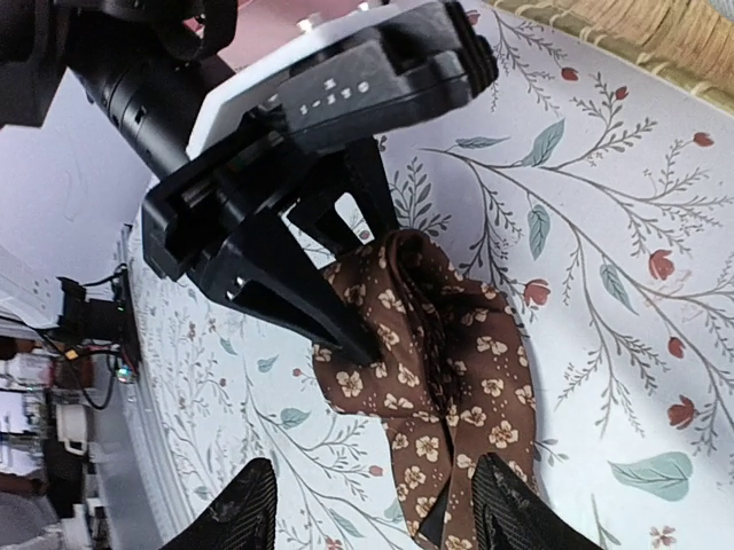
Query: Between the spot at (365, 107) and the spot at (529, 447), which is nearer the lens?
Result: The spot at (365, 107)
Query: Say which is more distant from the camera: the spot at (615, 448) or the spot at (252, 88).
Result: The spot at (615, 448)
Query: How far from the camera would you say the spot at (398, 421) is in cm?
Result: ~17.6 centimetres
Query: i need the depth for the spot at (442, 524)
In cm, please.
Result: ~15.1 centimetres
Query: what is distance of the spot at (76, 81) to the camera
In cm, please.
Result: ~44.3 centimetres
